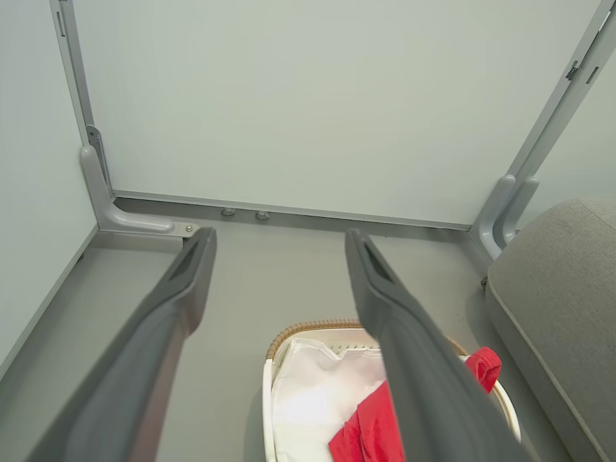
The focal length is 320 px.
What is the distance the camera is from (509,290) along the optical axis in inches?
24.47

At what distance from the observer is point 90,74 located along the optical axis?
593mm

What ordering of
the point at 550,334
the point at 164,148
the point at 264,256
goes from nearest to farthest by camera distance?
1. the point at 550,334
2. the point at 164,148
3. the point at 264,256

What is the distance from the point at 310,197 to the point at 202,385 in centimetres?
49.4

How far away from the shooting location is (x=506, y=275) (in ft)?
2.079

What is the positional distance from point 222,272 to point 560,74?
82.5 cm

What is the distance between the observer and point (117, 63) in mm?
588

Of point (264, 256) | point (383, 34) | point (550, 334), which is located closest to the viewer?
point (550, 334)

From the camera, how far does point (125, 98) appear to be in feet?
2.056

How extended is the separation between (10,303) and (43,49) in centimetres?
37.3

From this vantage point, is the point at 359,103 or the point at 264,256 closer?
the point at 359,103

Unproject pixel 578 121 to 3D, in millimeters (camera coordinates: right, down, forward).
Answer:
(606, -246, 761)

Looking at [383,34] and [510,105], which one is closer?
[383,34]

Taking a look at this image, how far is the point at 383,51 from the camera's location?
63.5 centimetres

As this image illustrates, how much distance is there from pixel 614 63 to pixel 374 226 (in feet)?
2.004

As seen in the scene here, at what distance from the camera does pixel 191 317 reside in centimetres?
8.2

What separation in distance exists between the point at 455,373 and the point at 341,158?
0.720 metres

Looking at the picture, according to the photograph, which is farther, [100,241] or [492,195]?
[492,195]

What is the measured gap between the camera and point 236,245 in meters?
0.797

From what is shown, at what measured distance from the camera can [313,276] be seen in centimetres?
76.3

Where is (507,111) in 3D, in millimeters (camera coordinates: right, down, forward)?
(430, -258, 733)

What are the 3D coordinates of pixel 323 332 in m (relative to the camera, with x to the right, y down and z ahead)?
(0.024, 0.153, 0.480)

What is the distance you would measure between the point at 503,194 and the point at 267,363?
74.4 cm
